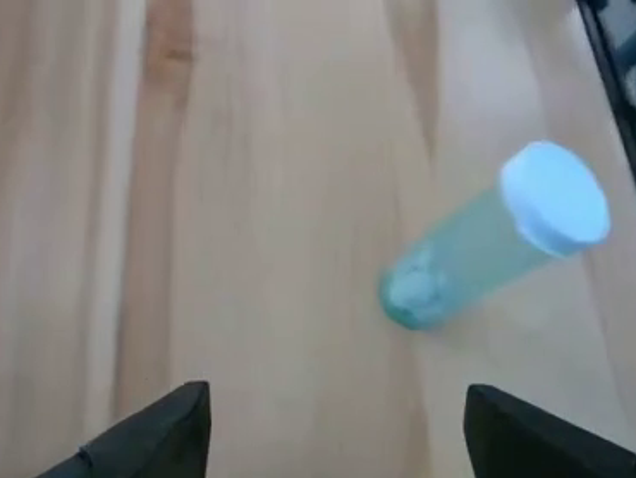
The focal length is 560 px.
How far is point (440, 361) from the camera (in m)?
0.19
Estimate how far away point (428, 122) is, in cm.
23.2
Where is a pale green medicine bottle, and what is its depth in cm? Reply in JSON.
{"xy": [485, 245], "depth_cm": 14.5}
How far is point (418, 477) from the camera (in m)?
0.17
